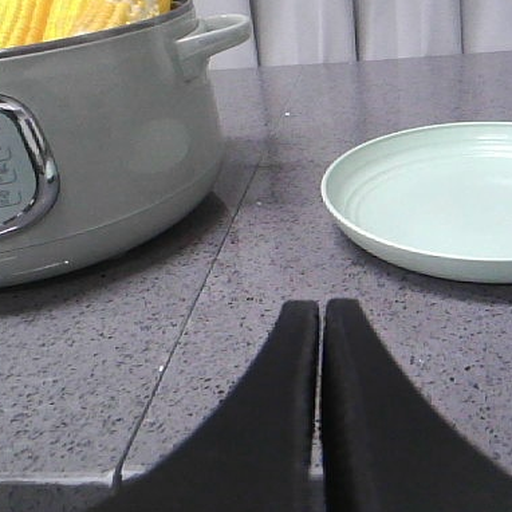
<question>What is the current distance between the fingertips and the green plate seen at (497, 197)?</question>
<answer>12.5 inches</answer>
